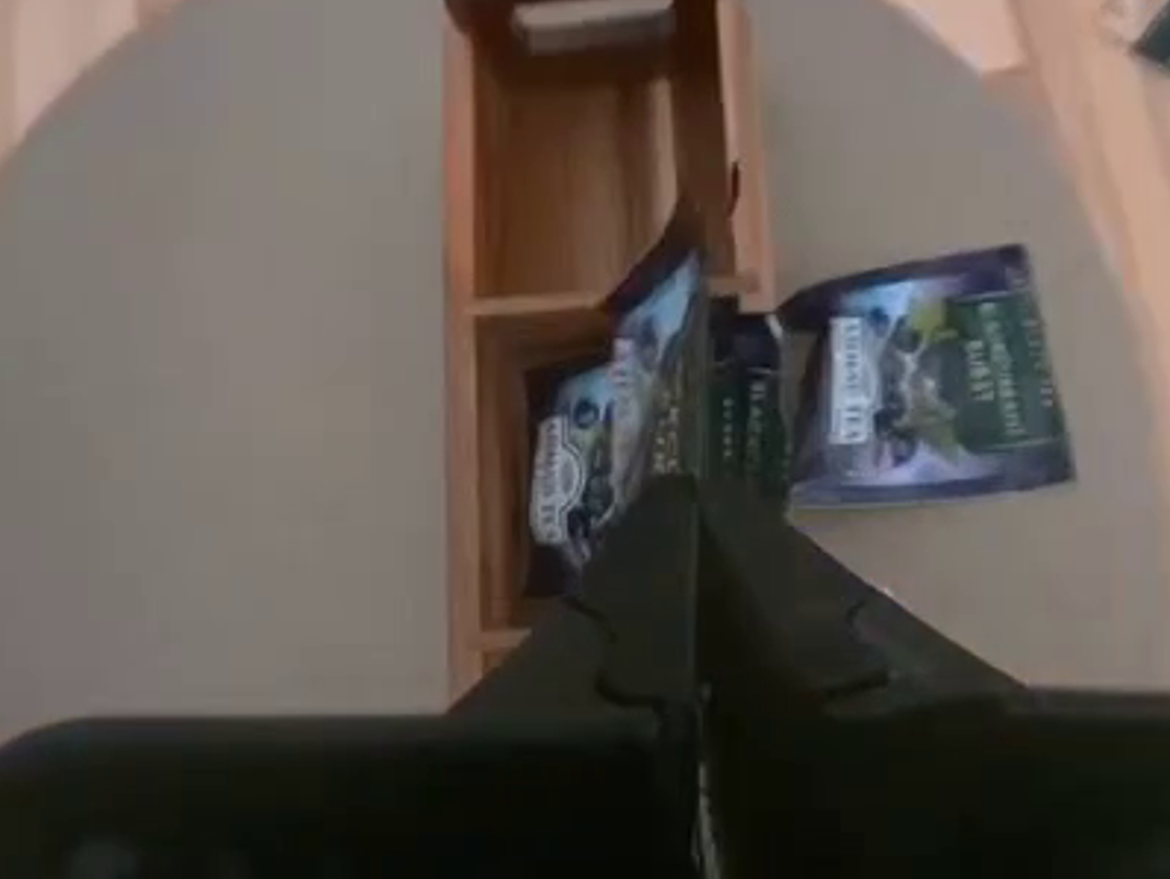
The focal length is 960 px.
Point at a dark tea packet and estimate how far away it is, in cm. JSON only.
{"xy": [930, 413], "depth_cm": 25.2}
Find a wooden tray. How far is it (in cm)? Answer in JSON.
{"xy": [595, 66], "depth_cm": 26.5}
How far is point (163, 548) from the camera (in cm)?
28.0
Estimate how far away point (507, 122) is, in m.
0.28
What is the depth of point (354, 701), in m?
0.26
